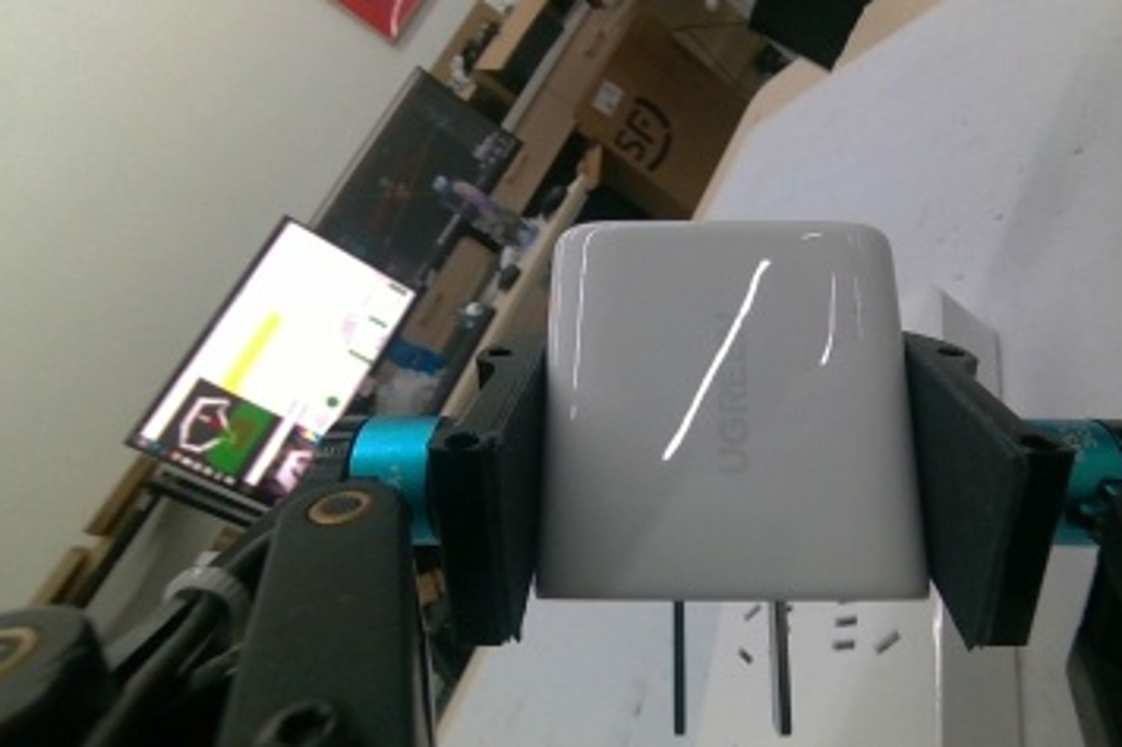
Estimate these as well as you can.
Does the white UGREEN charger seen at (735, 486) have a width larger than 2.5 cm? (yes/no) yes
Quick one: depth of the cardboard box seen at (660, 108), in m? roughly 2.579 m
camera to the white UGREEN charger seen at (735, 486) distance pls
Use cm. roughly 7.5 cm
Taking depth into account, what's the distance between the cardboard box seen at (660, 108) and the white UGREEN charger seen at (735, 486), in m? roughly 2.705 m
